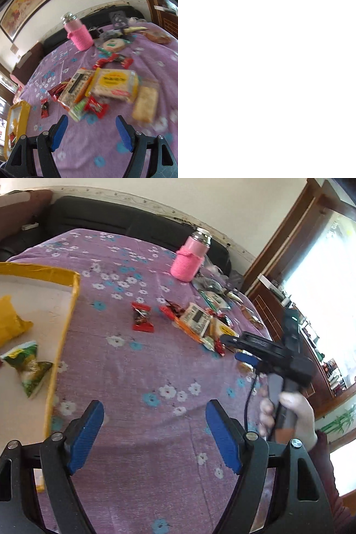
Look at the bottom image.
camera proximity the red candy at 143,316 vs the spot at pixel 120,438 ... The spot at pixel 120,438
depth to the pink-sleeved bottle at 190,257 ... 0.440 m
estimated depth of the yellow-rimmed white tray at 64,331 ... 0.158 m
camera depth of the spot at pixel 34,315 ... 0.180 m
